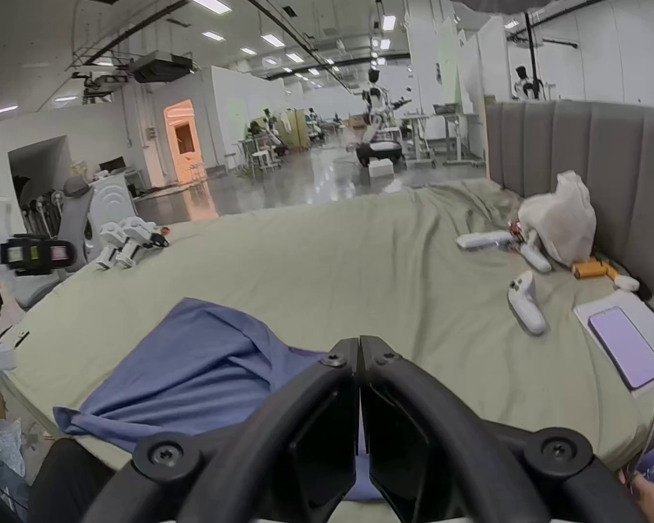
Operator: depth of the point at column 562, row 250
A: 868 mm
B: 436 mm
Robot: B: 436 mm
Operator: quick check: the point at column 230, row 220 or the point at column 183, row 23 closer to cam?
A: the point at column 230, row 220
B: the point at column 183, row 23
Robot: A: the point at column 230, row 220
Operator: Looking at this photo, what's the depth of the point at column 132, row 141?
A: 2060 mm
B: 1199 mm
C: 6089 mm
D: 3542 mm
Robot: C: 6089 mm
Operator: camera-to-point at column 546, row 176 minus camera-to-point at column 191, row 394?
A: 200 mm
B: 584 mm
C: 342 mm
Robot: A: 200 mm
